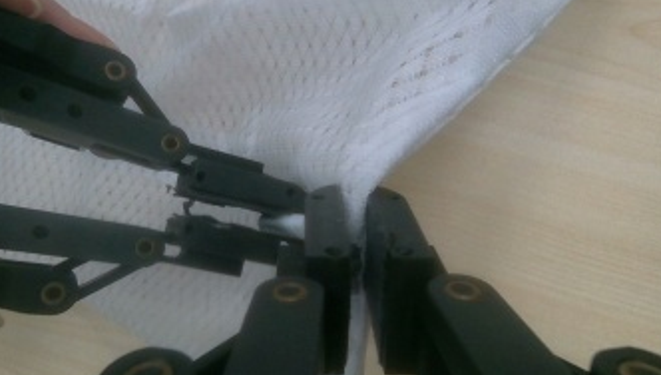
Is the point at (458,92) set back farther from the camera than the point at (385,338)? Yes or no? yes
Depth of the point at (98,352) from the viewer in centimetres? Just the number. 21.9
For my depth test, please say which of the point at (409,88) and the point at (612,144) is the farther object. point at (612,144)
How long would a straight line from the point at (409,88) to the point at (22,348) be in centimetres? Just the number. 24.7
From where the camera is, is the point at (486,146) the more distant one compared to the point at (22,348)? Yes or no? no
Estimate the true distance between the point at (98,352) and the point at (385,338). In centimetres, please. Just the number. 20.1
